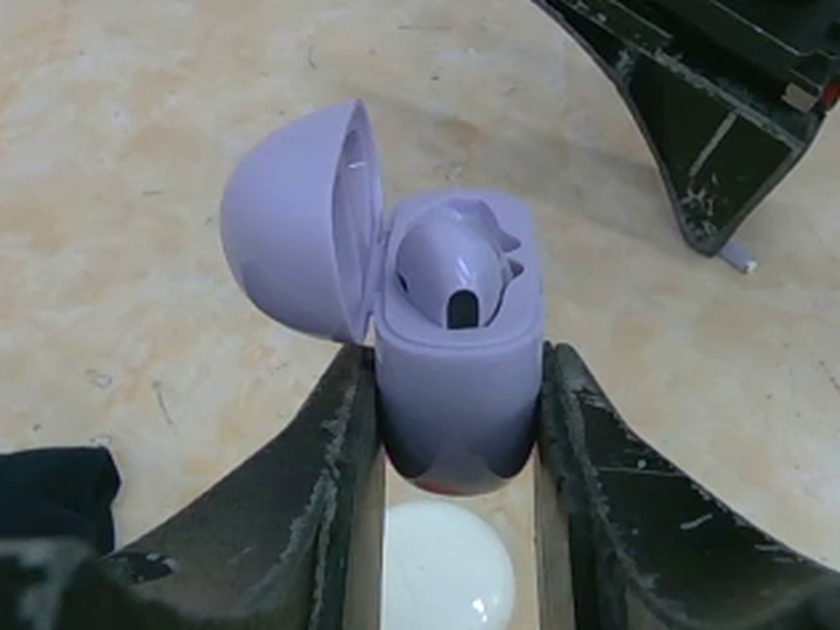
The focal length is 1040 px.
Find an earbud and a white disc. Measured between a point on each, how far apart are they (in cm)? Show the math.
Earbud: at (450, 261), depth ≈ 11.9 cm
White disc: at (450, 583), depth ≈ 27.2 cm
Difference across the image ≈ 8.8 cm
Depth difference = 27.2 - 11.9 = 15.3 cm
Total distance = √(difference across the image² + depth difference²) = √(8.8² + 15.3²) = 17.7 cm
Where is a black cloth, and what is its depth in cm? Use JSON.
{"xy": [35, 490], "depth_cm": 28.3}
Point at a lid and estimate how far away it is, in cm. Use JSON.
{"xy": [301, 198], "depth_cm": 11.7}
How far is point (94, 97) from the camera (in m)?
0.455
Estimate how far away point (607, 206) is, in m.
0.400
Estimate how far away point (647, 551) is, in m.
0.079
